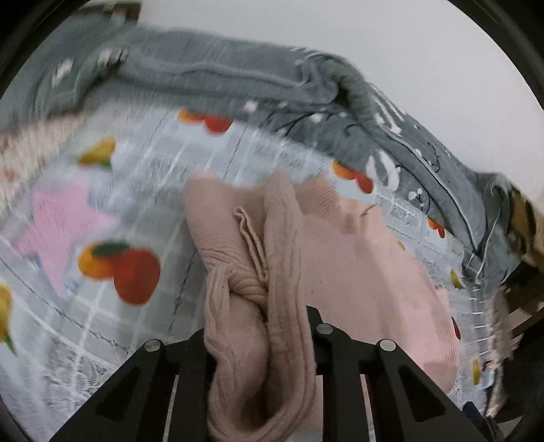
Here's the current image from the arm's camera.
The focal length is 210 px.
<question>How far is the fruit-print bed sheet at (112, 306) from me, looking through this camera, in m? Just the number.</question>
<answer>0.123</answer>
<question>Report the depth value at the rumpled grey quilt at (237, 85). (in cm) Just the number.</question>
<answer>27.6</answer>
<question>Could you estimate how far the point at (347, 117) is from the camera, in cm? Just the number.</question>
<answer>31.7</answer>
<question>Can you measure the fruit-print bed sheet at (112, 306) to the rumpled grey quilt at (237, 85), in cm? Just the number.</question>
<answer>34.7</answer>
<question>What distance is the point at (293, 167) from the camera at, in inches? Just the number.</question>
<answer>11.0</answer>
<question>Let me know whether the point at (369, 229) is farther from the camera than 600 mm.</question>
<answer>no</answer>
